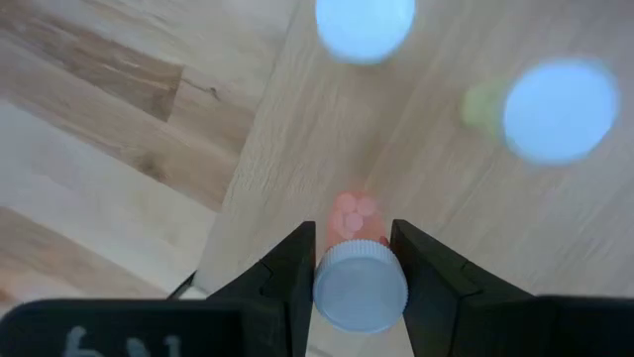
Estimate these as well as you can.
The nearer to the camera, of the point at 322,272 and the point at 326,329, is the point at 322,272.
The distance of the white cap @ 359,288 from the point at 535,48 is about 12.2 centimetres.
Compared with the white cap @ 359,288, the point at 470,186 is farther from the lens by 6.3 centimetres.
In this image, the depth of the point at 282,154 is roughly 16.1 centimetres.
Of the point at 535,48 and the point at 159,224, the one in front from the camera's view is the point at 535,48.
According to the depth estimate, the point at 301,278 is 7.9 centimetres from the camera.
